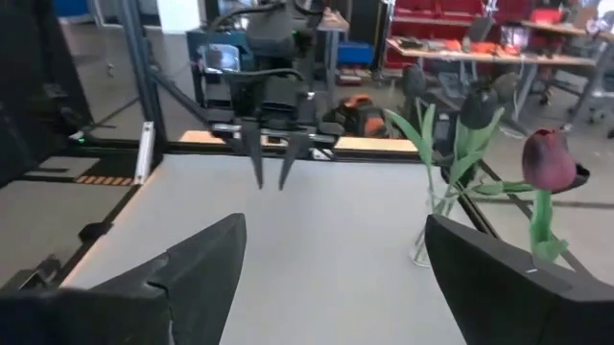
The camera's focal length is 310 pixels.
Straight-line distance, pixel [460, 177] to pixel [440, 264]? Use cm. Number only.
37
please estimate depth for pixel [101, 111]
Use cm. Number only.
300
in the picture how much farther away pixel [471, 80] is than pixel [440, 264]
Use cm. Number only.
359
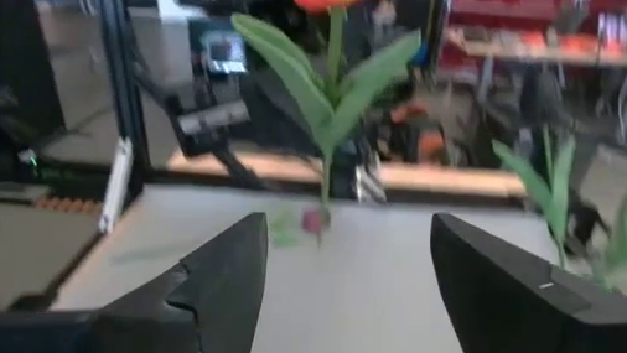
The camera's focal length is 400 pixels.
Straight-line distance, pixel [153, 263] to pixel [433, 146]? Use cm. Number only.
155
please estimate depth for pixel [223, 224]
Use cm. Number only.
64
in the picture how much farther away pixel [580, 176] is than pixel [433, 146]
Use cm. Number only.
29
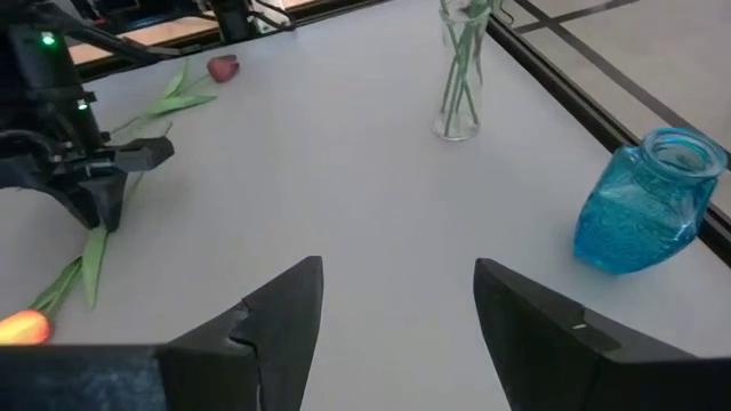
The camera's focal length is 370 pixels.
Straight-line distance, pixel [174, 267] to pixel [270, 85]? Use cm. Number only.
29
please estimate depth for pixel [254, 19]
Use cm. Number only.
59
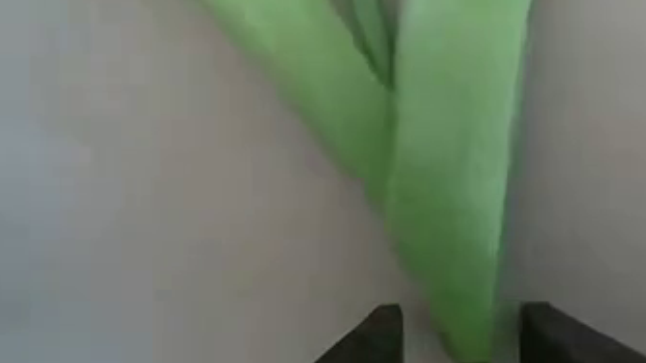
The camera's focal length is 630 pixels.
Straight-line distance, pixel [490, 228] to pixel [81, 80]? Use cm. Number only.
6
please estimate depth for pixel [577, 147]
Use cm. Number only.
8
